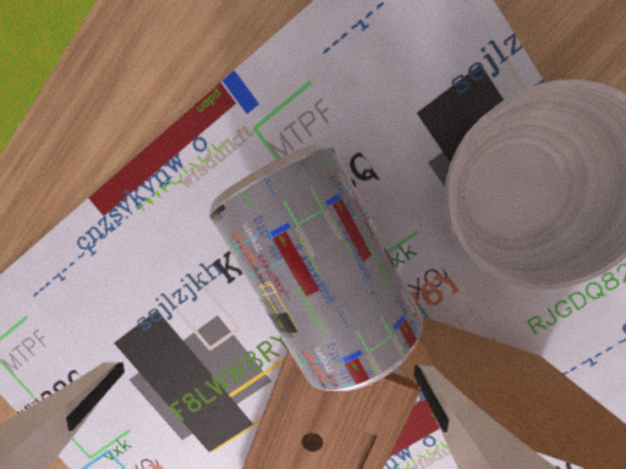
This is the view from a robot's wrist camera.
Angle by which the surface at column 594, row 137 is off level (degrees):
56
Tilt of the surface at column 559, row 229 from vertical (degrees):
50
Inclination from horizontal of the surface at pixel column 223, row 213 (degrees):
36
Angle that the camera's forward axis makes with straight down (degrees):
10
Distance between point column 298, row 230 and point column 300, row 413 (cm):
15.5
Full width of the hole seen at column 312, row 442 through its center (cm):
1.6
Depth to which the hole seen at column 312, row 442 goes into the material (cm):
0.8
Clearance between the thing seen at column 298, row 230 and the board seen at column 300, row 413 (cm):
1.1
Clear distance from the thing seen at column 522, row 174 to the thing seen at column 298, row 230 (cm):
3.5
